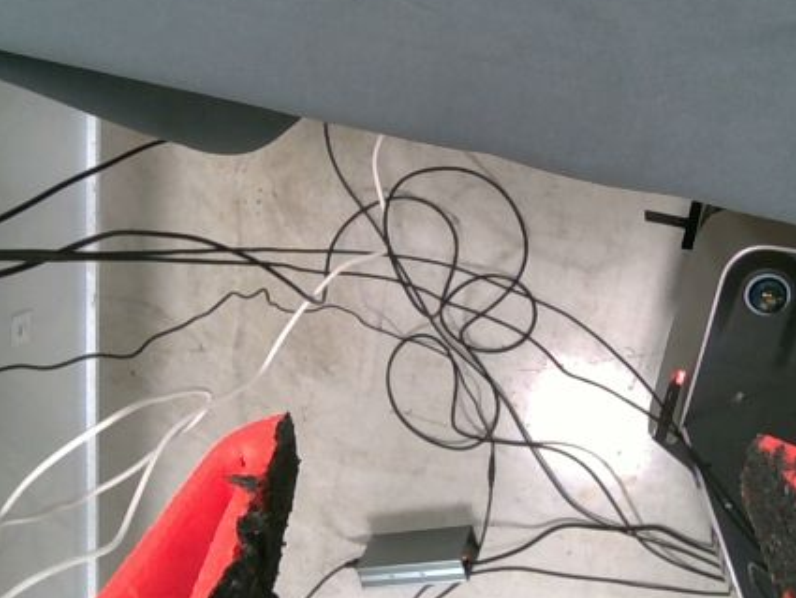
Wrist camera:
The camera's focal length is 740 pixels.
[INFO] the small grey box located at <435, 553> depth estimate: 136.8cm
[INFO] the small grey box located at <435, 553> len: 22.9cm
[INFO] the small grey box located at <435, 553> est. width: 10.3cm
